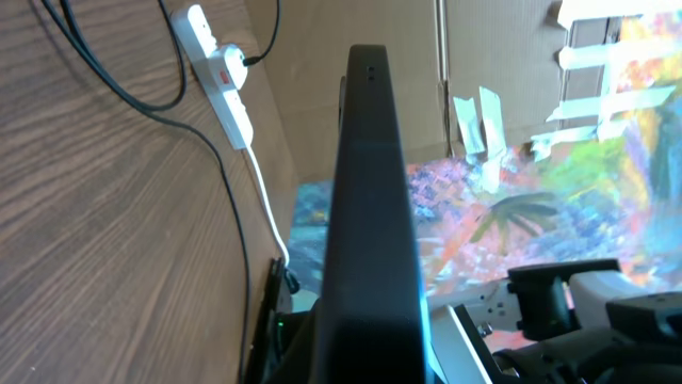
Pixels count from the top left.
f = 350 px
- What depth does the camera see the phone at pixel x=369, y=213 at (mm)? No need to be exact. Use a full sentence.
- The phone at pixel x=369, y=213 is at a depth of 66 mm.
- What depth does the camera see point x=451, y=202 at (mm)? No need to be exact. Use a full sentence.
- Point x=451, y=202 is at a depth of 1081 mm.
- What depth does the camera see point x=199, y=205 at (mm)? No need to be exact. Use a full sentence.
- Point x=199, y=205 is at a depth of 411 mm.
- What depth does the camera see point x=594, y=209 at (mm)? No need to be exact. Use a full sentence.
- Point x=594, y=209 is at a depth of 1112 mm.
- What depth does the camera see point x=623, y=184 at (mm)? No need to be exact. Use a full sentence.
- Point x=623, y=184 is at a depth of 1065 mm.
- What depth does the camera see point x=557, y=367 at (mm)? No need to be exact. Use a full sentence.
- Point x=557, y=367 is at a depth of 191 mm.
